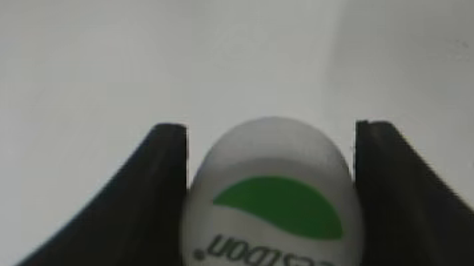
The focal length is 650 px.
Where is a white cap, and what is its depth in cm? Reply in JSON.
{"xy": [272, 229], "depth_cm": 10.0}
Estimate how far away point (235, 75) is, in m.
0.178
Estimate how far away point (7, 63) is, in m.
0.177
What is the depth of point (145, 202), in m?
0.089
